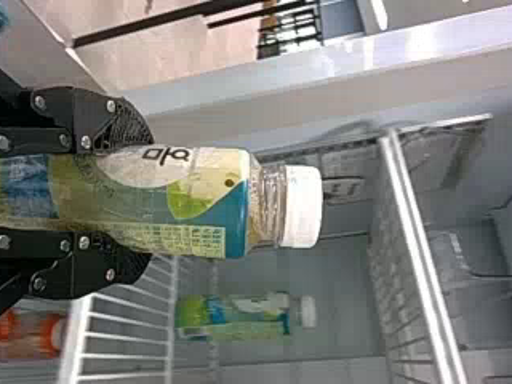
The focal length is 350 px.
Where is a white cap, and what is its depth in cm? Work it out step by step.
Pixel: (303, 176)
Edges: (300, 247), (305, 167)
Size in the image = √((305 − 300)² + (247 − 167)²) = 80 px
Physical size ≈ 3.7 cm
Distance = focal length × physical size / size in the image = 350 × 3.7 / 80 = 16.2 cm
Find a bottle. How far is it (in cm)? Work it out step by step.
Pixel: (192, 202)
Edges: (145, 249), (149, 145)
Size in the image = √((149 − 145)² + (249 − 145)²) = 104 px
Physical size ≈ 4.7 cm
Distance = focal length × physical size / size in the image = 350 × 4.7 / 104 = 15.8 cm
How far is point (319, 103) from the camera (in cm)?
29.9
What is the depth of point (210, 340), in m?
0.439
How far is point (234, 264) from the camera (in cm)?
64.3
